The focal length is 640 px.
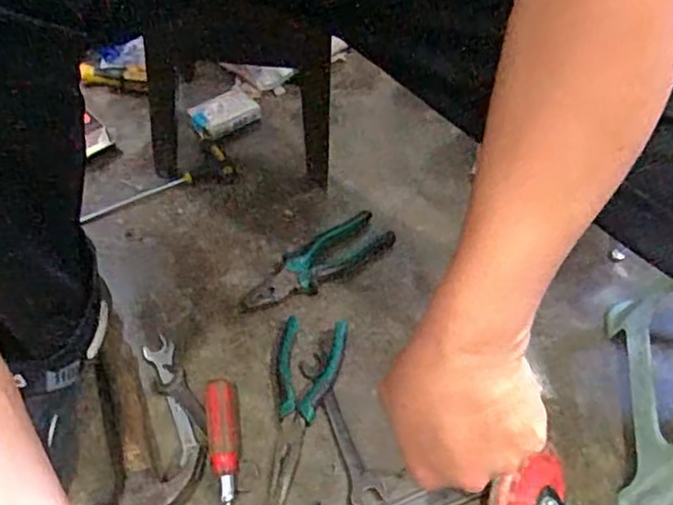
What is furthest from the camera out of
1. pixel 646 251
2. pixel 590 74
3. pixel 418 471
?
pixel 646 251

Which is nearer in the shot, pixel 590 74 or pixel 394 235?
pixel 590 74

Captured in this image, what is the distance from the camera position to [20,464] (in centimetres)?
34.3

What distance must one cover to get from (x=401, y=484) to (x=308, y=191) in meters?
0.361

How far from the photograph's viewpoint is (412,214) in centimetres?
79.7

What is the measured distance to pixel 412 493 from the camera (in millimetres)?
577

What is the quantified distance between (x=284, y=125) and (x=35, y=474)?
609mm

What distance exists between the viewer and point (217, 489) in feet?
1.865

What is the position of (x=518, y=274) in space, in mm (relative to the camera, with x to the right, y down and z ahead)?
(95, 12, 334)

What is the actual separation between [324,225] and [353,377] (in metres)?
0.208

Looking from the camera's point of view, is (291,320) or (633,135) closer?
(633,135)

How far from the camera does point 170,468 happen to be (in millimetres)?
573

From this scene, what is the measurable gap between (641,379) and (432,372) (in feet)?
1.151

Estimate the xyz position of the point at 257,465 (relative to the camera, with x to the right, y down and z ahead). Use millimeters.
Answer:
(-73, 197, 585)

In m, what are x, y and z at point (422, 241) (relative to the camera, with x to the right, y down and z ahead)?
(0.104, -0.013, 0.776)

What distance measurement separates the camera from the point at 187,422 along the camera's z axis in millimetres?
604

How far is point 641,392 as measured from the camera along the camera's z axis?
60.1 centimetres

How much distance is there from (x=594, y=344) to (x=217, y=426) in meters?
0.419

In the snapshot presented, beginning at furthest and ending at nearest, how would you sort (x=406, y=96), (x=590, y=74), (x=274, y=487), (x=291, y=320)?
(x=406, y=96), (x=291, y=320), (x=274, y=487), (x=590, y=74)

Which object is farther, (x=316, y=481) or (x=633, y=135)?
(x=316, y=481)

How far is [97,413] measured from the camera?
0.606 meters

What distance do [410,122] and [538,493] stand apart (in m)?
0.533

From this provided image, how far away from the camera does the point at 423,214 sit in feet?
2.627
